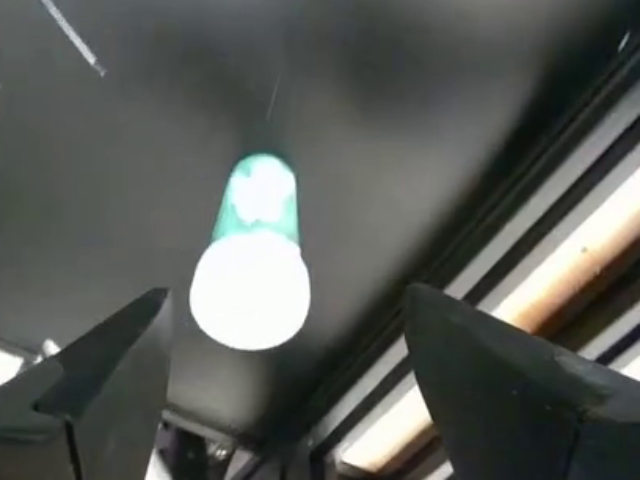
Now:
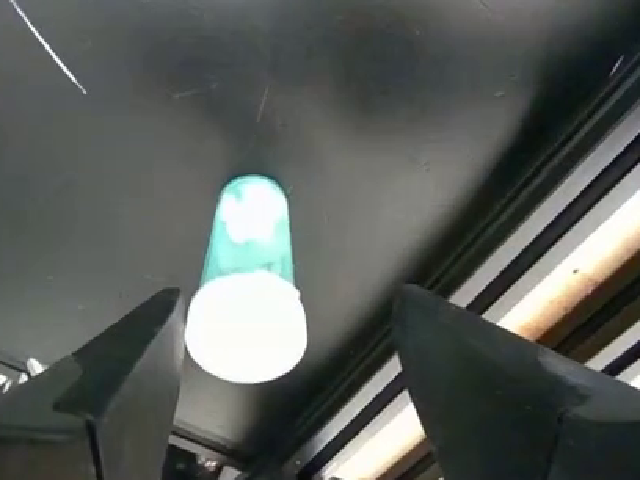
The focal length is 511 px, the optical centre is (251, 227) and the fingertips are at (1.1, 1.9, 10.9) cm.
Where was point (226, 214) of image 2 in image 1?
[235, 192]
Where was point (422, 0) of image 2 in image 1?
out of view
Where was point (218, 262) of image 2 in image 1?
[226, 233]
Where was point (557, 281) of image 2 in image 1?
[564, 259]
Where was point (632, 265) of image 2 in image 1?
out of view
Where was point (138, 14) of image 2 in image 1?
[157, 1]
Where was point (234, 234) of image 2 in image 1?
[242, 212]
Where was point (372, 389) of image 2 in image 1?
[384, 367]
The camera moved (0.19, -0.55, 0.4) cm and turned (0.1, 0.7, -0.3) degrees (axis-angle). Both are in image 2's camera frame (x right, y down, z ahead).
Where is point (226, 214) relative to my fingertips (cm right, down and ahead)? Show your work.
In image 1: (235, 192)
Lens distortion: small
Without the rotation = (235, 192) rotated by (-0.1, -0.7, 0.3) degrees = (229, 193)
Parallax in y = 193 - 214 = -21 px
Pixels from centre = 193 - 227 = -34 px
Depth = (focal length × move down - pixels from centre × move ahead) / parallax = (511 × (-0.55) - (-34) × 0.4) / (-21) = (-281.05 - (-13.6)) / (-21) = -267.45 / (-21) = 12.7 cm
Right of the camera = (x - centre x) × depth / focal length = (226 - 251) × 12.7 / 511 = -0.6 cm
Down from the camera = (y - centre y) × depth / focal length = (214 - 227) × 12.7 / 511 = -0.3 cm
From the fingertips = (right, down, depth) - fingertips = (-0.6, -0.3, 12.7) - (1.1, 1.9, 10.9) = (-1.7, -2.2, 1.8) cm
If I closed now, would that point be between the fingertips? no
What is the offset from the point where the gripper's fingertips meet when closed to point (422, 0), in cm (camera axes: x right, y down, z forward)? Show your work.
In image 1: out of view, so can't triangulate
Depth ≈ 12.5 cm
Right of the camera = (x - centre x) × depth / focal length = (422 - 251) × 12.5 / 511 = 4.2 cm
Down from the camera = (y - centre y) × depth / focal length = (0 - 227) × 12.5 / 511 = -5.6 cm
From the fingertips = (right, down, depth) - fingertips = (4.2, -5.6, 12.5) - (1.1, 1.9, 10.9) = (3.1, -7.5, 1.6) cm
If I closed now, would that point be between the fingertips? no
